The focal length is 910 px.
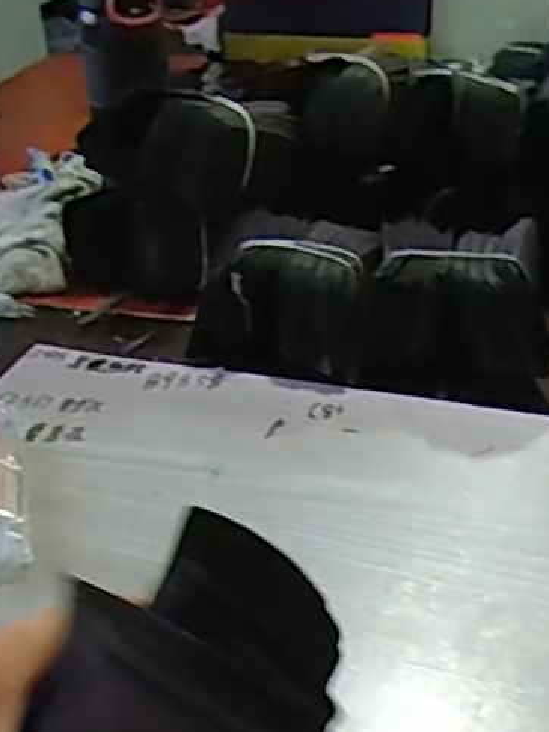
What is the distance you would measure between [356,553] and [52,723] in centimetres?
27.7

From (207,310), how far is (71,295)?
0.17 meters

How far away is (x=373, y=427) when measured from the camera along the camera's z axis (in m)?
0.62

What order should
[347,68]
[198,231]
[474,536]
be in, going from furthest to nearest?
[347,68], [198,231], [474,536]

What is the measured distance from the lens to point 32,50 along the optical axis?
2.53 meters

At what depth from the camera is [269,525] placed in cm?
53.0

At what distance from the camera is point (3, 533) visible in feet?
1.69

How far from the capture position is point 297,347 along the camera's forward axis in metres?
0.65

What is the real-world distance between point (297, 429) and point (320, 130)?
0.31 meters

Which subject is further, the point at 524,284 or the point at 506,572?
the point at 524,284

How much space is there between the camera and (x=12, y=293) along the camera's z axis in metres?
0.77

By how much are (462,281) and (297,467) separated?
17.9 cm

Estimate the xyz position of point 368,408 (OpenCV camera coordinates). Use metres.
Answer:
(0.066, 0.030, 0.640)

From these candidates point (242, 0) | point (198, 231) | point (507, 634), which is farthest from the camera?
point (242, 0)

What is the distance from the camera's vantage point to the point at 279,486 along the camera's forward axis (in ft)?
1.91

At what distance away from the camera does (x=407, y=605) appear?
1.577ft

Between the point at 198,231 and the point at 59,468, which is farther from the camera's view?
the point at 198,231

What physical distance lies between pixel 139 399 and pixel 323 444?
0.14 m

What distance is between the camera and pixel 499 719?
41.8 cm

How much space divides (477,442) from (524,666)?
7.43 inches

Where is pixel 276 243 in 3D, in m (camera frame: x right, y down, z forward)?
(0.002, -0.092, 0.710)

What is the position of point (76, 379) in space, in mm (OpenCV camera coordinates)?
(-148, 11, 679)

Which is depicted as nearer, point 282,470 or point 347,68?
point 282,470
